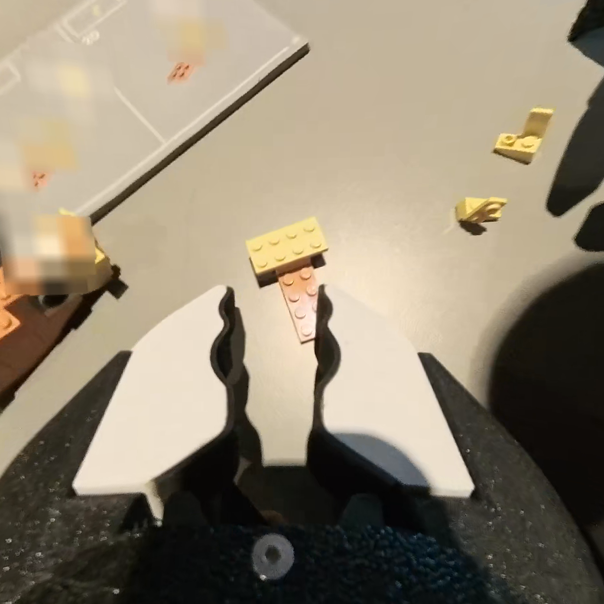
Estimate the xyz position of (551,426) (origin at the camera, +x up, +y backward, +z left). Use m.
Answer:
(-0.048, -0.137, -0.094)

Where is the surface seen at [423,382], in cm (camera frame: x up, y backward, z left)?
(-1.9, -8.5, -2.8)

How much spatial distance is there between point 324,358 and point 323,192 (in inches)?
3.77

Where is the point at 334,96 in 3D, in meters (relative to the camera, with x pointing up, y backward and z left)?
(0.105, -0.185, -0.015)

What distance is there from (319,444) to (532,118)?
0.166 meters

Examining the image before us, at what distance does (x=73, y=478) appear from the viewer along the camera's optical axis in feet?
0.191

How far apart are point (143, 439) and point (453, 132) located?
18.5cm

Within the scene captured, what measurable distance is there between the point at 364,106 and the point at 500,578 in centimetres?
19.1

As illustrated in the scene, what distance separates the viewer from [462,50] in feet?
0.619

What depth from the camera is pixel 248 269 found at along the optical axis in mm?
161

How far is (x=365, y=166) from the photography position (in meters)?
0.173

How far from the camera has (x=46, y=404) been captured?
0.147 metres

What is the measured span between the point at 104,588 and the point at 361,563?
34 millimetres

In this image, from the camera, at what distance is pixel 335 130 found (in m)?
0.180

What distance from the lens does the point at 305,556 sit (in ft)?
0.156

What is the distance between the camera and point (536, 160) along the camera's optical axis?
0.169 metres

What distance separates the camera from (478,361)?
0.145 m
